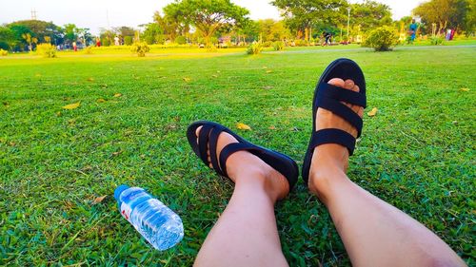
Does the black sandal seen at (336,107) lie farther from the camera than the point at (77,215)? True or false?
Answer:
true
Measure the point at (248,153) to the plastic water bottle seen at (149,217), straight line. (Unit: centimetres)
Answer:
Roughly 22.6 centimetres.
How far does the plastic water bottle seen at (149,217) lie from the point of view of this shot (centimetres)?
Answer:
Looks like 70.5 centimetres.
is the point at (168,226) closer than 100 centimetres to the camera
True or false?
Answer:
true
